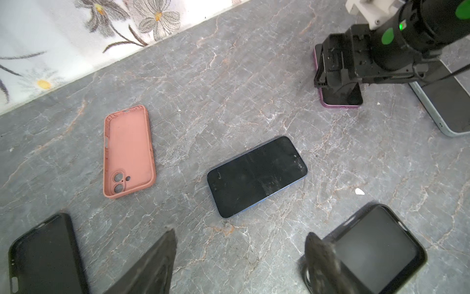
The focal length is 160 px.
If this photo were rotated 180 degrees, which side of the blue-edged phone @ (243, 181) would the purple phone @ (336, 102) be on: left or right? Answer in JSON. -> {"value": "left"}
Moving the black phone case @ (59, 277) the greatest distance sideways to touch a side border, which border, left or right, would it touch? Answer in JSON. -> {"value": "right"}
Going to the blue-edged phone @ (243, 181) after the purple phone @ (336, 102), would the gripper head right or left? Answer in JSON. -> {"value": "left"}
